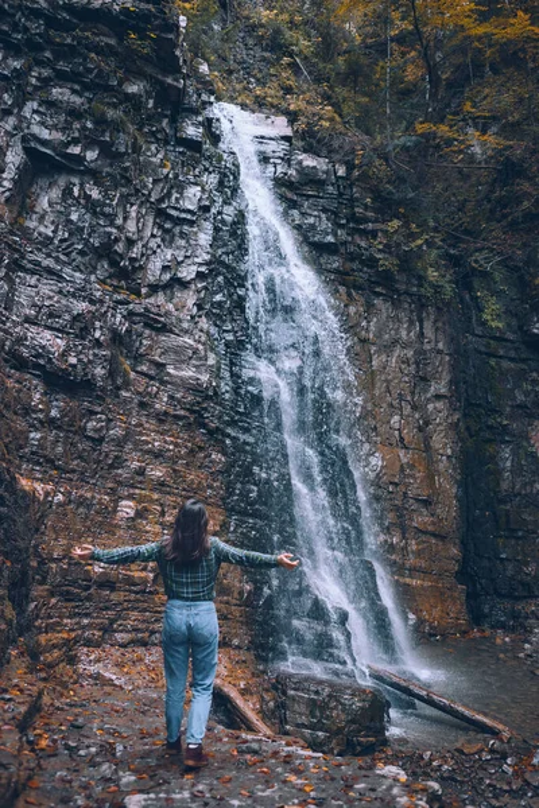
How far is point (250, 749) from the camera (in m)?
5.672
